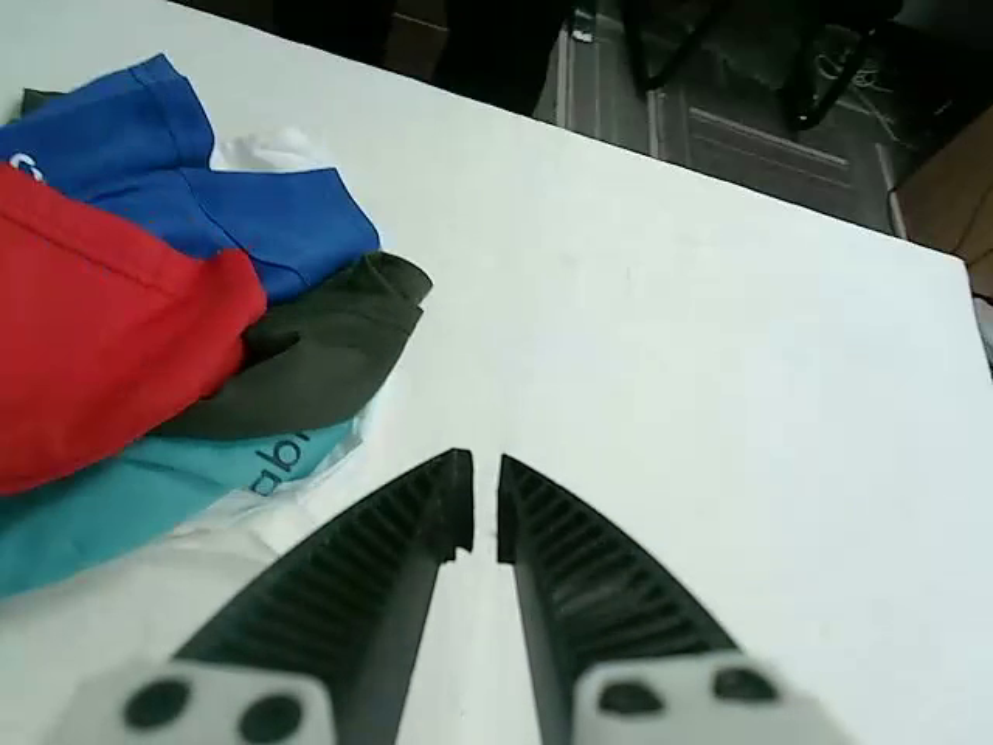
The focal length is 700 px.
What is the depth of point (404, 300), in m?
0.317
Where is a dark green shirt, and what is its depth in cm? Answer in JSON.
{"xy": [312, 357], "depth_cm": 28.0}
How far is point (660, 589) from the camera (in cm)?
9.7
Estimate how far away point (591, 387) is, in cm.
41.2
